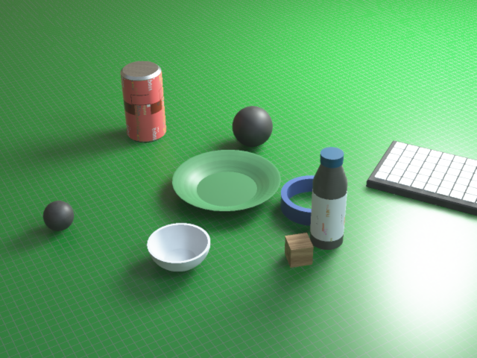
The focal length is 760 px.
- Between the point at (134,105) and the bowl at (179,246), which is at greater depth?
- The point at (134,105)
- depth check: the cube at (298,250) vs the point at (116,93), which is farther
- The point at (116,93)
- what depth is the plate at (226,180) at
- 1.173 m
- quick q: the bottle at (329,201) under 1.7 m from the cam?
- Yes
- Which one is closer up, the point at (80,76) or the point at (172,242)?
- The point at (172,242)
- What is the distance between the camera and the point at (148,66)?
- 1.238 m
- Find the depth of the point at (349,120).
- 1.327 m
